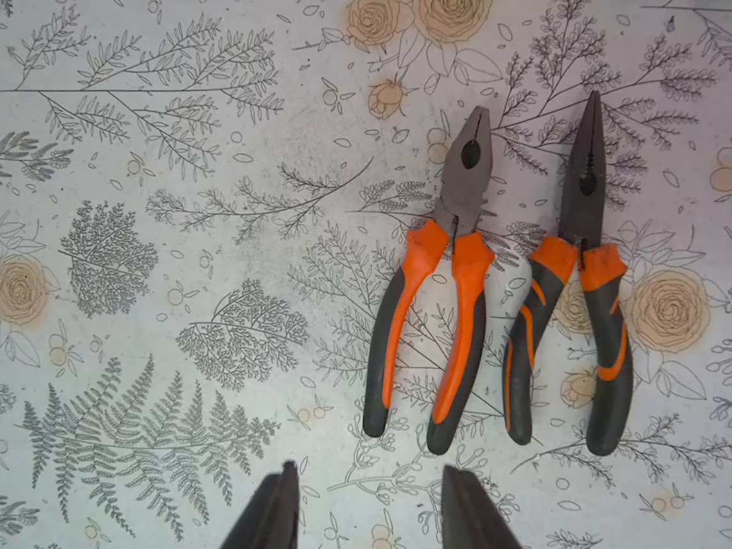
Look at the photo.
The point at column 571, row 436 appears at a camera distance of 23.2 centimetres.
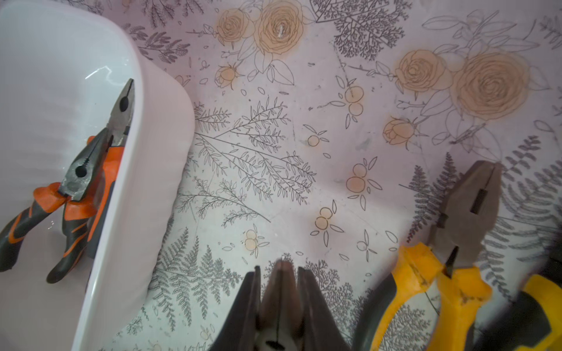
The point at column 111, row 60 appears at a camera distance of 18.6 centimetres.
